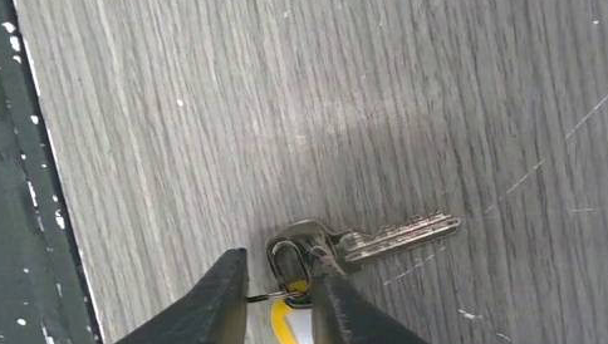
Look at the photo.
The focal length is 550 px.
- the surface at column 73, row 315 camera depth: 176 mm
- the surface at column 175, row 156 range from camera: 160 mm
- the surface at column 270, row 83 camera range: 150 mm
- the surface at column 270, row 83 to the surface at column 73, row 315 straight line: 102 mm
